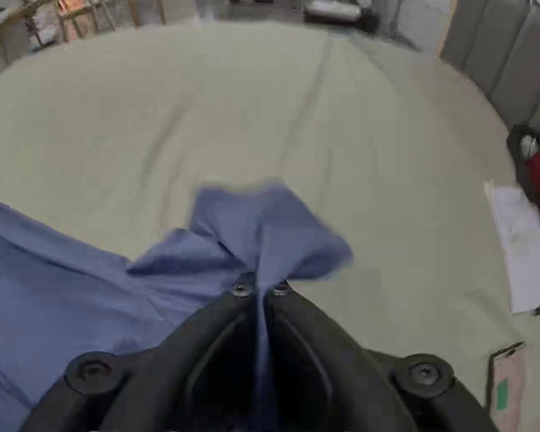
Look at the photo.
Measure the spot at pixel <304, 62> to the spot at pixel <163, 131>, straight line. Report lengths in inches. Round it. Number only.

14

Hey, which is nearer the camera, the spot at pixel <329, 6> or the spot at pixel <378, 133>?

spot at pixel <378, 133>

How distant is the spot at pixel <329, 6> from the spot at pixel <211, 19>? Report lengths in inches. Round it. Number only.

55

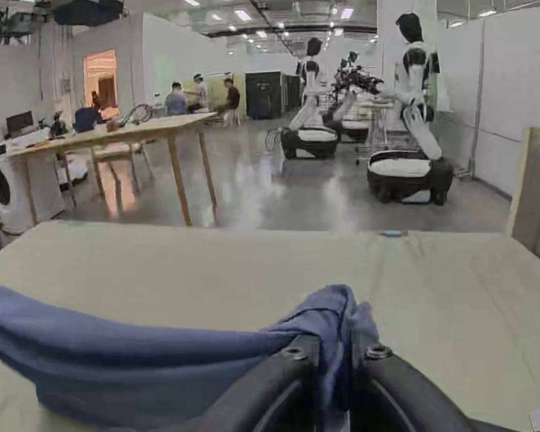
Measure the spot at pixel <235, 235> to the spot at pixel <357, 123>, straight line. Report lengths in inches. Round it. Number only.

157

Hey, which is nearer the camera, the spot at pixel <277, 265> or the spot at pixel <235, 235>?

spot at pixel <277, 265>

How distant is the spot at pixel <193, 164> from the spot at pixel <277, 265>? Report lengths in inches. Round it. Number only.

140

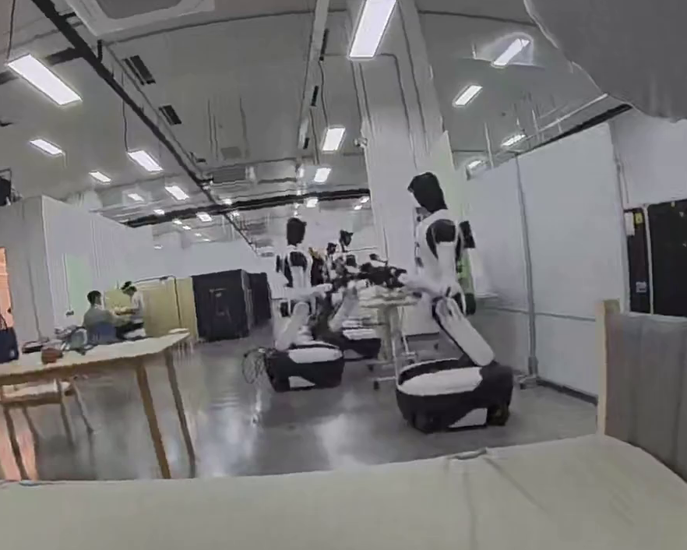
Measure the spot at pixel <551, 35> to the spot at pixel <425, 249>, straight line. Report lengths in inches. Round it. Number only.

61

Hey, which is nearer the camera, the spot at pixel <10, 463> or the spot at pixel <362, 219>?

spot at pixel <10, 463>

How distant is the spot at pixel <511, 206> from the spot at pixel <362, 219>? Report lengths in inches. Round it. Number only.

216

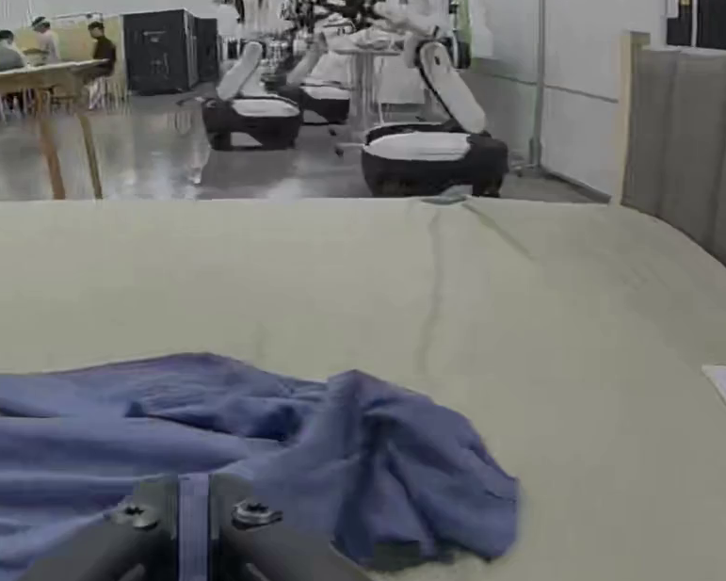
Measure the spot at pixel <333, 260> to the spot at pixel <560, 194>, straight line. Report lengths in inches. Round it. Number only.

98

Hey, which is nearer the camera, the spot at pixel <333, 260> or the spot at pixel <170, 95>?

spot at pixel <333, 260>

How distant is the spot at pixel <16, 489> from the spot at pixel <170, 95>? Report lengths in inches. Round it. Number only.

316

